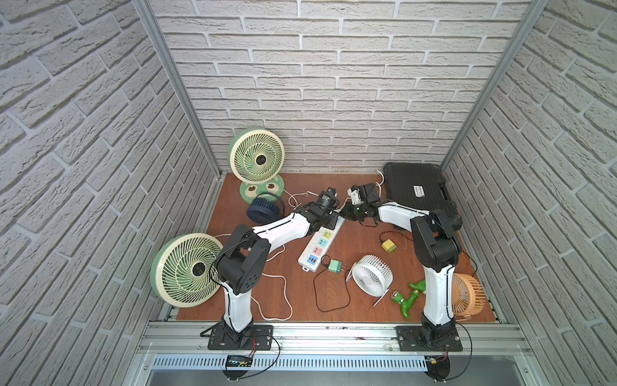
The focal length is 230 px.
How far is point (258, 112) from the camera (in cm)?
100.3
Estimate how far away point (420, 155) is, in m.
1.185
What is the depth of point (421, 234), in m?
0.563
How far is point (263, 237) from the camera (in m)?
0.524
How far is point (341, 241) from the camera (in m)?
0.979
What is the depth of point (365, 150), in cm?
116.1
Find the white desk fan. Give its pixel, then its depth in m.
(371, 275), 0.767 m
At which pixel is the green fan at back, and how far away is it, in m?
(256, 154), 0.930 m
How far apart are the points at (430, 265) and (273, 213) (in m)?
0.599
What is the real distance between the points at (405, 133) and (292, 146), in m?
0.534
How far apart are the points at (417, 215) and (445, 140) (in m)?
0.680
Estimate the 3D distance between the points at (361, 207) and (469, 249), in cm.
55.1
